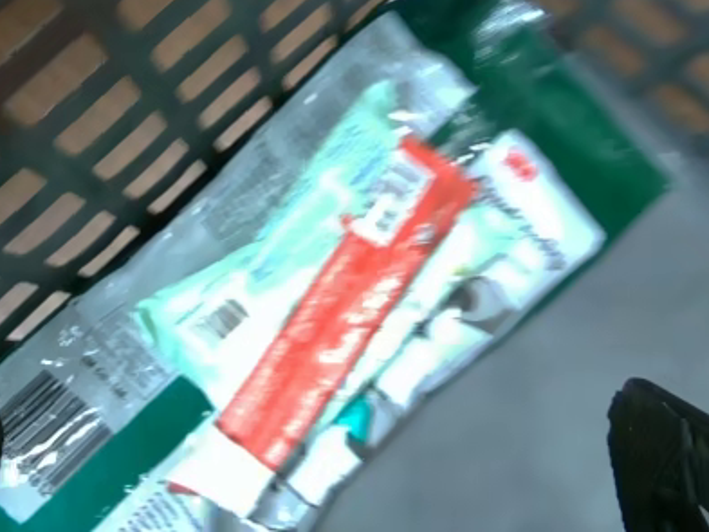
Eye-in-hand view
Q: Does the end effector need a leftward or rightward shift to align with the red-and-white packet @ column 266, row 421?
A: left
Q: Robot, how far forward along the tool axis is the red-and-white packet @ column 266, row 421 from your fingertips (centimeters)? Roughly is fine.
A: 7
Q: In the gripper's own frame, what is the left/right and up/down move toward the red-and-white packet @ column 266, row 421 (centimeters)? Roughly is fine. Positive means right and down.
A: [-1, 8]
